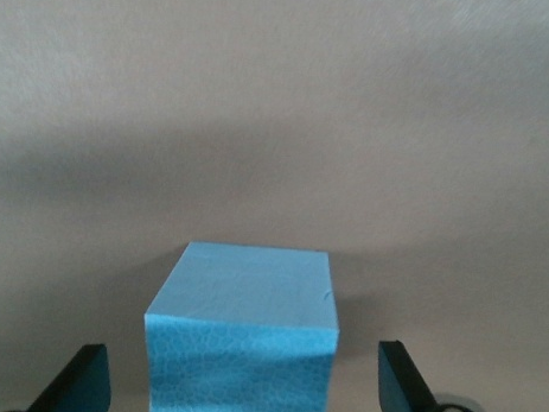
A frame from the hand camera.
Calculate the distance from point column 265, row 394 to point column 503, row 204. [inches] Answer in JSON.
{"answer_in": 4.7}
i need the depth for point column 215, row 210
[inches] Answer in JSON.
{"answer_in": 7.5}
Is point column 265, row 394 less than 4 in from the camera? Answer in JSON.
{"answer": false}
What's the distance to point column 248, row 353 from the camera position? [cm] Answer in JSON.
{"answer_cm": 14.1}
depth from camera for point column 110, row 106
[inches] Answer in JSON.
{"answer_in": 7.1}
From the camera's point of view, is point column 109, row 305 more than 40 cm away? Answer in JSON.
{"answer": false}
